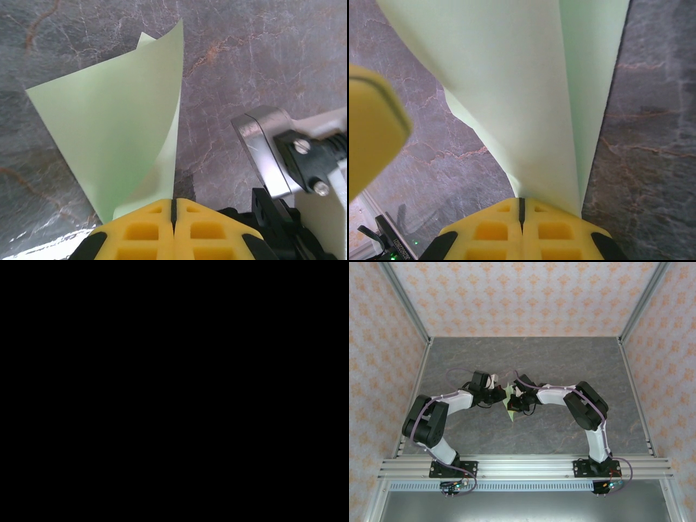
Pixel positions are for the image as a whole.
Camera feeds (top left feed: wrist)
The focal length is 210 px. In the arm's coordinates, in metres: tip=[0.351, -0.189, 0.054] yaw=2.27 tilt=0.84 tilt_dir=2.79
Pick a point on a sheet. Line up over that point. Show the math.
Sheet: pixel (119, 124)
Going straight down, the gripper lands at: (129, 188)
Error right in the picture ~ -0.003 m
Error up in the picture ~ 0.037 m
Picture right, in the arm's axes = (cos(yaw), sin(yaw)) = (cos(2.27), sin(2.27)) = (-0.644, 0.765)
Picture up, in the arm's axes = (-sin(yaw), cos(yaw)) = (-0.765, -0.644)
Move = error right * picture right + error up * picture up = -0.003 * (-0.644, 0.765) + 0.037 * (-0.765, -0.644) = (-0.026, -0.026) m
New position = tip + move = (0.351, -0.189) + (-0.026, -0.026) = (0.325, -0.215) m
Distance to move = sqrt((-0.026)**2 + (-0.026)**2) = 0.037 m
Lined up to begin with (within 0.02 m)? 0.037 >= 0.02, so no
